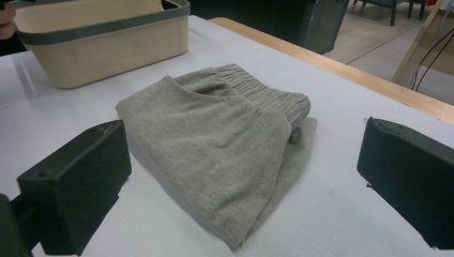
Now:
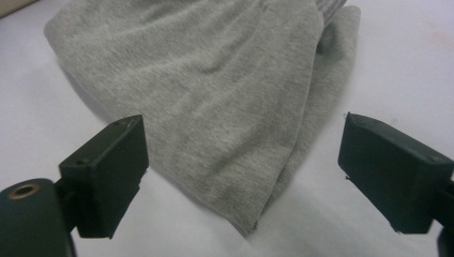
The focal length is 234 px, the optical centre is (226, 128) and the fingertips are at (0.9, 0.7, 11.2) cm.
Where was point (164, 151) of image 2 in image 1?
[189, 192]
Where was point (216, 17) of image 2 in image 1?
[229, 114]
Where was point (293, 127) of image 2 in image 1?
[269, 187]
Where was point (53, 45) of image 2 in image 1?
[121, 115]
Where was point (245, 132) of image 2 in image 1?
[240, 186]
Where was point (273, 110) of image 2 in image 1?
[258, 175]
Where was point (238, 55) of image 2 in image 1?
[240, 139]
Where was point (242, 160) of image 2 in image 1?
[237, 203]
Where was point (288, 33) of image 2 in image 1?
[270, 132]
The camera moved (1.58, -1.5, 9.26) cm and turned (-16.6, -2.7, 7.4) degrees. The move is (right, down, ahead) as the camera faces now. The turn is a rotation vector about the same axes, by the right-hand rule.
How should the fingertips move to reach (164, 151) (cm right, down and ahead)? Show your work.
Same point in image 1: (189, 192)
Lens distortion: small
Without the rotation = (189, 192) rotated by (16.6, 2.7, -7.4) degrees = (205, 126)
Parallax in x = 205 − 164 = 41 px
Pixels from centre = 205 − 226 = -21 px
Depth = (focal length × move right − pixels from centre × move ahead) / parallax = (234 × 1.58 − (-21) × 9.26) / 41 = (369.72 − (-194.46)) / 41 = 564.18 / 41 = 13.8 cm
Right of the camera = (x − centre x) × depth / focal length = (164 − 226) × 13.8 / 234 = -3.7 cm
Down from the camera = (y − centre y) × depth / focal length = (151 − 128) × 13.8 / 234 = 1.4 cm
From the fingertips = (right, down, depth) − fingertips = (-3.7, 1.4, 13.8) − (0.9, 0.7, 11.2) = (-4.6, 0.7, 2.6) cm
Would closing now pinch that exact spot? no
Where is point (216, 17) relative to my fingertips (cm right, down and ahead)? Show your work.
Same point in image 1: (229, 114)
Lens distortion: small
Without the rotation = (229, 114) rotated by (16.6, 2.7, -7.4) degrees = (234, 42)
Parallax in y = 42 − 17 = 25 px
Pixels from centre = 42 − 128 = -86 px
Depth = (focal length × move down − pixels from centre × move ahead) / parallax = (234 × (-1.5) − (-86) × 9.26) / 25 = (-351 − (-796.36)) / 25 = 445.36 / 25 = 17.8 cm
Right of the camera = (x − centre x) × depth / focal length = (216 − 226) × 17.8 / 234 = -0.8 cm
Down from the camera = (y − centre y) × depth / focal length = (17 − 128) × 17.8 / 234 = -8.4 cm
From the fingertips = (right, down, depth) − fingertips = (-0.8, -8.4, 17.8) − (0.9, 0.7, 11.2) = (-1.7, -9.1, 6.6) cm
Would closing now pinch that exact spot? no
